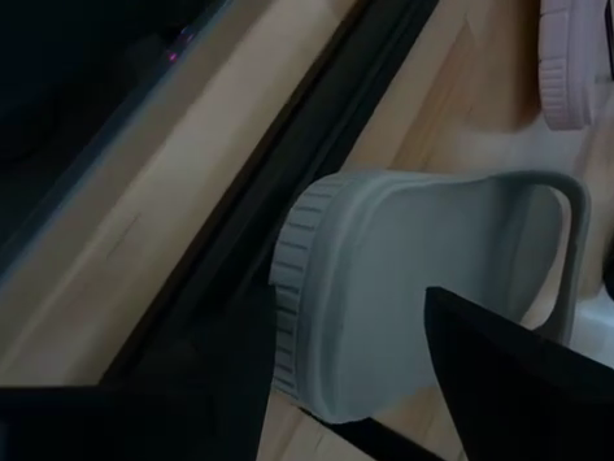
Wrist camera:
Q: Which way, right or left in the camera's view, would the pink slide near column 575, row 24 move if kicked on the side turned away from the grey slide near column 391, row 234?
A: left
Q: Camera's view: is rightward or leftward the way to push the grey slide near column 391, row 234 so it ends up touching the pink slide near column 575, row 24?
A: rightward
